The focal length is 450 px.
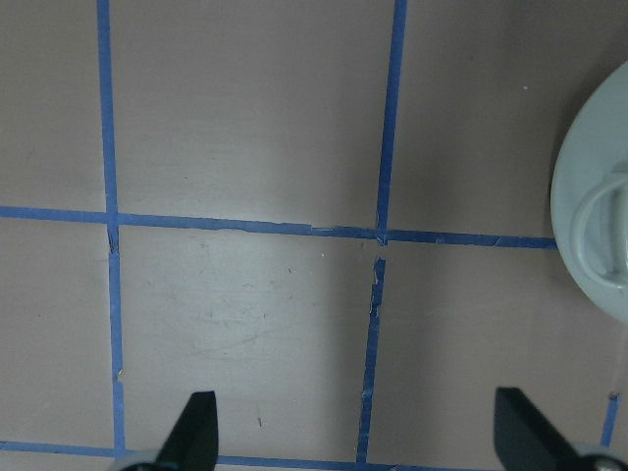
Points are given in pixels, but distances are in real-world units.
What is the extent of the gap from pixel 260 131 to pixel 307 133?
0.04m

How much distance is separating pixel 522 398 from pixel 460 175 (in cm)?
28.3

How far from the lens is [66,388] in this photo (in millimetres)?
436

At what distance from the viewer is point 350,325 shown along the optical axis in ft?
1.38

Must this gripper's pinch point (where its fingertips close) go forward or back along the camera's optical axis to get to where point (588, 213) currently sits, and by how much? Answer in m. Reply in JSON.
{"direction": "forward", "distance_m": 0.117}

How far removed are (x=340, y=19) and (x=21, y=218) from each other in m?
0.32

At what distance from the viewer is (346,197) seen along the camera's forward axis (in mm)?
396

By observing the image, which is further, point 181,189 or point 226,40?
point 181,189

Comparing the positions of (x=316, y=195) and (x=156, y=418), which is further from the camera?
(x=156, y=418)

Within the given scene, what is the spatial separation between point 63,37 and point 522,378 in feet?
1.65

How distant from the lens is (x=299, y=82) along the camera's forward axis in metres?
0.38

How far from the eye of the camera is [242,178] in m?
0.39

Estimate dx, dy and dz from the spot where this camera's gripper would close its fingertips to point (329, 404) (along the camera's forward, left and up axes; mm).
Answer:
(278, 0, -104)

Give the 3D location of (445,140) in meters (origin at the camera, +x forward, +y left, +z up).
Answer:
(0.385, -0.109, 0.082)

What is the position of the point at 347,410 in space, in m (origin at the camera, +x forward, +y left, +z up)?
(0.439, -0.030, -0.167)

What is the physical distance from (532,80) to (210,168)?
0.914 ft

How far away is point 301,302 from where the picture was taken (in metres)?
0.42

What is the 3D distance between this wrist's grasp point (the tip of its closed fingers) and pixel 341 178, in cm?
25.7

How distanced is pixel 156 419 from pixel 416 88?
38.9 centimetres

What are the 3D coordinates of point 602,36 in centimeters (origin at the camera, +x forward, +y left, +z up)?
(36.7, -23.2, 16.3)

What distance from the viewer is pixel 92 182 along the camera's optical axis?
1.293 ft

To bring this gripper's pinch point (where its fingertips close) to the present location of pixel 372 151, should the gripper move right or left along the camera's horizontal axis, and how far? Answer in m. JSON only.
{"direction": "right", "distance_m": 0.035}

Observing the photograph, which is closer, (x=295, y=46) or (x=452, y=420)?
(x=295, y=46)

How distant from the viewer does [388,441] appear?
1.464 feet

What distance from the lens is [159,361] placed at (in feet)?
1.41
